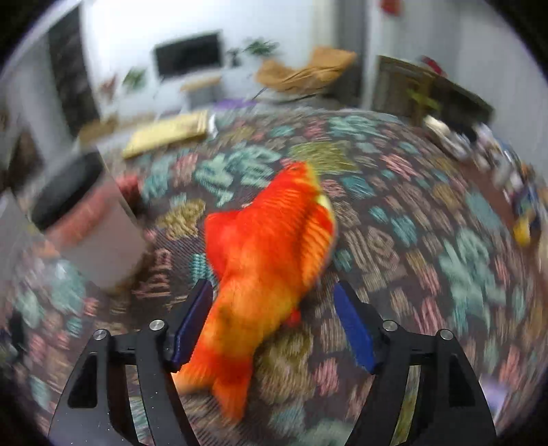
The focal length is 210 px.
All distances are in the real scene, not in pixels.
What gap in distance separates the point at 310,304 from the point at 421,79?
2.053 meters

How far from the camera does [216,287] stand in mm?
175

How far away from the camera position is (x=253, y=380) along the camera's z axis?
122 mm

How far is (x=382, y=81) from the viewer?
153.9 centimetres

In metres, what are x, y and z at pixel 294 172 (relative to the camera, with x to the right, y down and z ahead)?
(0.023, -0.054, 0.203)

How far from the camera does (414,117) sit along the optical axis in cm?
142.3

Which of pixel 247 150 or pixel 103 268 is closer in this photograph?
pixel 103 268

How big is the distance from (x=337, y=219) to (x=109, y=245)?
0.222 meters

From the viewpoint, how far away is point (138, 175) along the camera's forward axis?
29.9cm

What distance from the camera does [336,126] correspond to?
1.278ft

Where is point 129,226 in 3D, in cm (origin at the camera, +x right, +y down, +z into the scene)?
(-11.9, 0.0, 14.9)

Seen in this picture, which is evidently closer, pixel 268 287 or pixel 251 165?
pixel 268 287

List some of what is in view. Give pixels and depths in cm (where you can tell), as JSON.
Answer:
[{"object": "patterned woven cloth", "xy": [410, 223], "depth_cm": 21.5}, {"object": "black-lidded container", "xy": [85, 219]}]

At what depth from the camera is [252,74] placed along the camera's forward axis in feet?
6.745

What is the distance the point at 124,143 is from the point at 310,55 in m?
2.251

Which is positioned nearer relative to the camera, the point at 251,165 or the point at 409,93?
the point at 251,165

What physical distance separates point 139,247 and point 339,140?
349 mm

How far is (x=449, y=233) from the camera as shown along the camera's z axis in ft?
0.656
